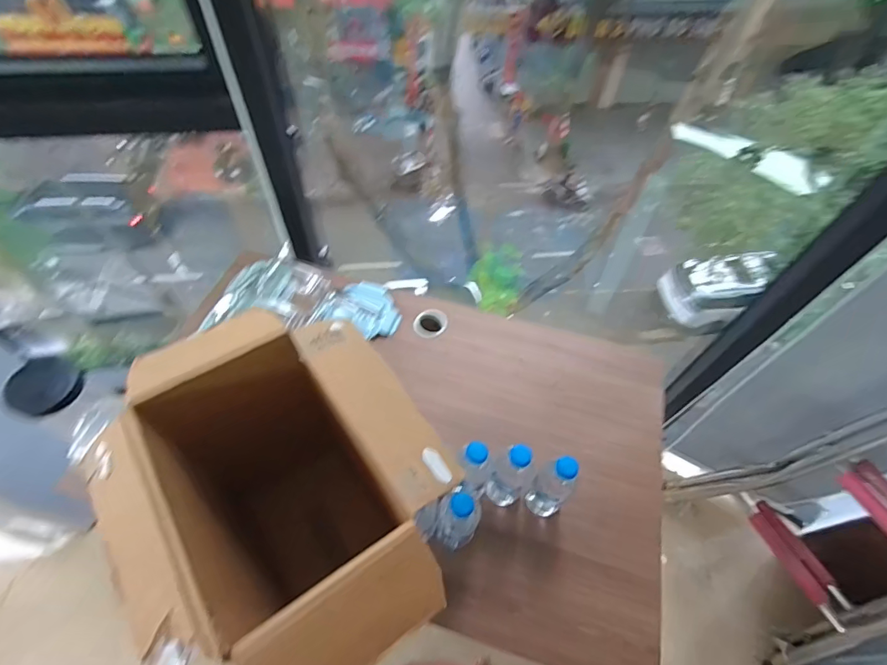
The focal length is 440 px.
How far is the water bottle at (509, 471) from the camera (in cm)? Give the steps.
Edges: (525, 444), (498, 506)
Physical size ≈ 10.7 cm
Size in the image = sqrt((525 - 498)^2 + (506 - 444)^2) = 68 px
Distance = focal length * physical size / size in the image = 440 * 10.7 / 68 = 69.2 cm
